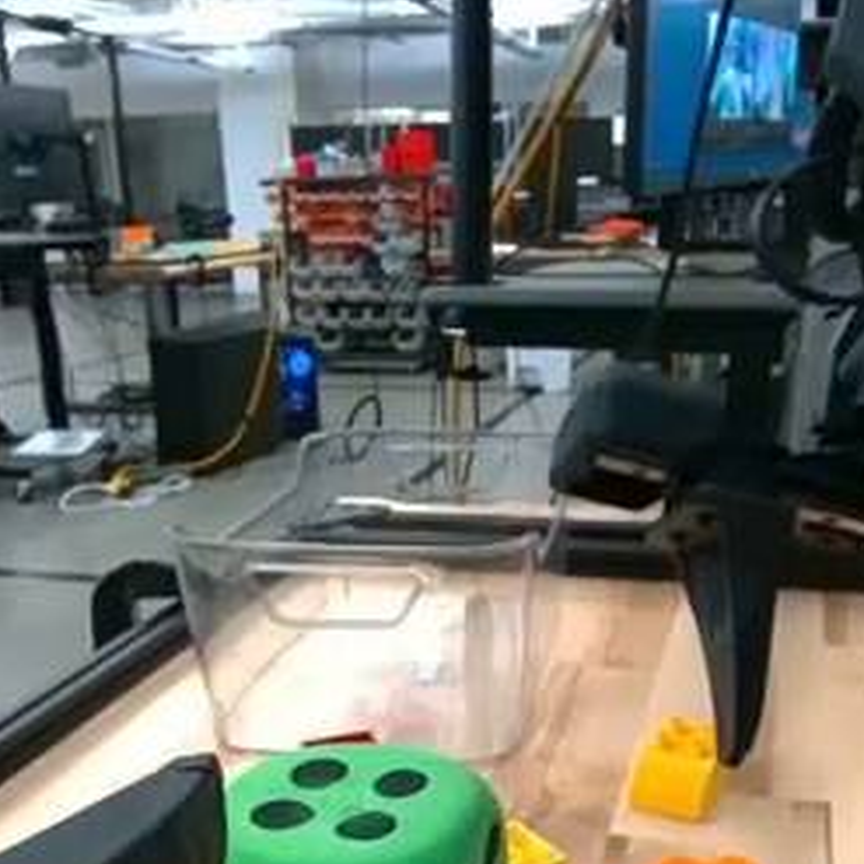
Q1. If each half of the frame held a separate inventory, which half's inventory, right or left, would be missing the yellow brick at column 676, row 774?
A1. left

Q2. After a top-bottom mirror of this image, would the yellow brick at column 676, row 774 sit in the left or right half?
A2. right

